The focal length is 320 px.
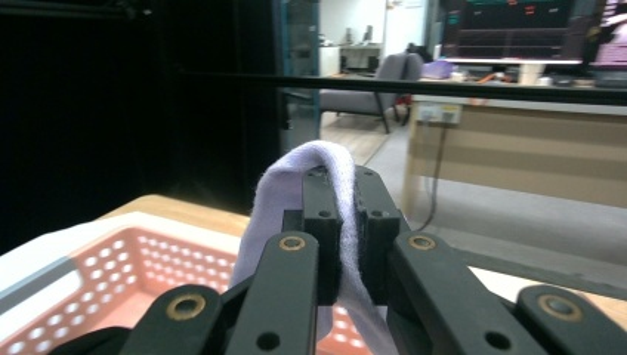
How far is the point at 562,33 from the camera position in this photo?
2237 mm

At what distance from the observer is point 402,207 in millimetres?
1579

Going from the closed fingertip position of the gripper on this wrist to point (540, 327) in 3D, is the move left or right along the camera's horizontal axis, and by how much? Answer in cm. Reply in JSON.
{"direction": "right", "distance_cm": 2.9}

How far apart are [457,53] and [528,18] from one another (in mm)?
503

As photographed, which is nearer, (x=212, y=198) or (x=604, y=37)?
(x=212, y=198)

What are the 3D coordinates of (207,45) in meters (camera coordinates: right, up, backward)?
(-0.427, 0.536, -1.300)

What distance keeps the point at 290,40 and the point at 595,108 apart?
3.762ft

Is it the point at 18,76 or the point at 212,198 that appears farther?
the point at 212,198

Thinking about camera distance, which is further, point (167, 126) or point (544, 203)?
point (544, 203)

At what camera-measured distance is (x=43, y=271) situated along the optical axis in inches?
10.96

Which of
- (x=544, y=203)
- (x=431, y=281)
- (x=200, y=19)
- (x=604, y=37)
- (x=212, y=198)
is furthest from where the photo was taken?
(x=604, y=37)

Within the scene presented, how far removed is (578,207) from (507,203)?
354mm

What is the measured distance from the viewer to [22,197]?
979mm

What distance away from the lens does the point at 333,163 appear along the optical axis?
4.09 inches

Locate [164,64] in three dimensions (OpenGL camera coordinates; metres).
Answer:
(-0.602, 0.459, -1.301)

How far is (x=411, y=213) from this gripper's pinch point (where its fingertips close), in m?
1.644

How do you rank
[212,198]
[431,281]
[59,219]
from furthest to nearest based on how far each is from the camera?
[212,198]
[59,219]
[431,281]

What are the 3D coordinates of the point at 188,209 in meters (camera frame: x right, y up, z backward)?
(-0.222, -0.057, -0.572)

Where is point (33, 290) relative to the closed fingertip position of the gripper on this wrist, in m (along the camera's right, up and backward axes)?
(-0.244, -0.089, -0.156)

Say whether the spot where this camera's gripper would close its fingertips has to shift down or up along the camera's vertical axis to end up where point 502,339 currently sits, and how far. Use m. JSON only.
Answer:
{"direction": "down", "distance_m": 0.019}

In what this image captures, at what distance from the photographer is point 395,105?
344.8 centimetres

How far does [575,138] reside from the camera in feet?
3.766

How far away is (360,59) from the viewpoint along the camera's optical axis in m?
4.214

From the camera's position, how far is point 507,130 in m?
1.222

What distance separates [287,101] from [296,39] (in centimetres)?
27.2

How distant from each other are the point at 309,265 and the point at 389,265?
0.079 ft

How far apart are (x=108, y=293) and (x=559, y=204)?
2176 mm
